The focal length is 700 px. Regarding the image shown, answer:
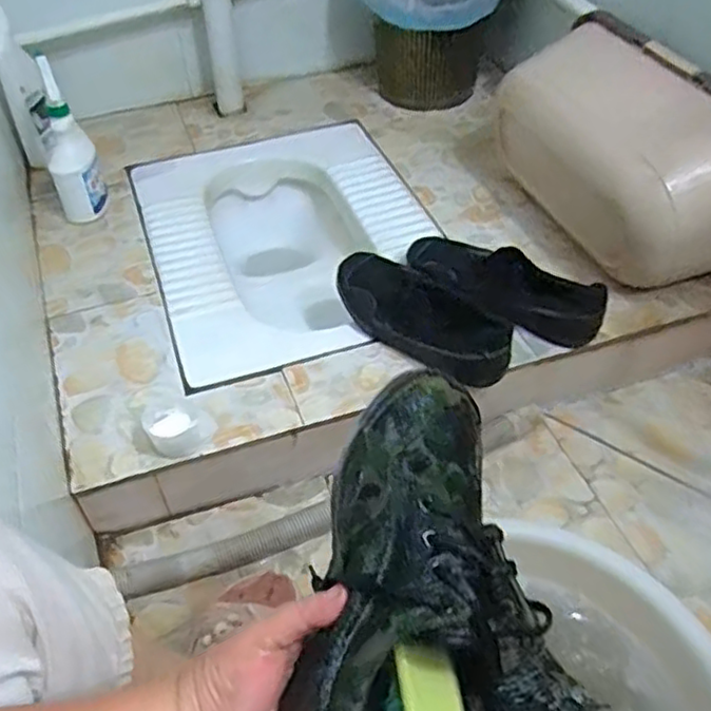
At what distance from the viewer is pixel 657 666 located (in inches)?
23.19

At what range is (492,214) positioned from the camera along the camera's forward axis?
1045 mm

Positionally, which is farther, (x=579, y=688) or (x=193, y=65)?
(x=193, y=65)

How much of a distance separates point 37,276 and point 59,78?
427 millimetres

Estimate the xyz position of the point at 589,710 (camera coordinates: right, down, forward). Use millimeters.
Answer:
(199, 304, 598)

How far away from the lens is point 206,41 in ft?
4.038

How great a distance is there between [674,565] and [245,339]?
559mm

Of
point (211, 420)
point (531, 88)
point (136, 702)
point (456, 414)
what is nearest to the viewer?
point (136, 702)

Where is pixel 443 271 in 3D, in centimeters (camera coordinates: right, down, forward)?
(10.9, -10.4, 89.1)

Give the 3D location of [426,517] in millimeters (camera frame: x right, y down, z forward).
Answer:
(37, 85, 366)

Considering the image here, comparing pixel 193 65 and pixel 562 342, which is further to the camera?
pixel 193 65

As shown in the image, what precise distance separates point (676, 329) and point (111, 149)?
928mm

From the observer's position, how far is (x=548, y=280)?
849mm

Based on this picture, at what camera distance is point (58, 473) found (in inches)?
28.99

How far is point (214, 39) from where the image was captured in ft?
4.035

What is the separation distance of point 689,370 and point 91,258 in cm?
84.0

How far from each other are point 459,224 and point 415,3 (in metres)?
0.384

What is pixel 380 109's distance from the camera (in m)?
1.286

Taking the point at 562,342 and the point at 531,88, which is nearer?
the point at 562,342

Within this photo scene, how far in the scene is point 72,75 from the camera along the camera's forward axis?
116.7 cm

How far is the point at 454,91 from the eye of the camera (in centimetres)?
126.1

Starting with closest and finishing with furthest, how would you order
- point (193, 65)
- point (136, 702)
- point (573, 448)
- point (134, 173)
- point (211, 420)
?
point (136, 702), point (211, 420), point (573, 448), point (134, 173), point (193, 65)

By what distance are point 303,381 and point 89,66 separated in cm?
72.2
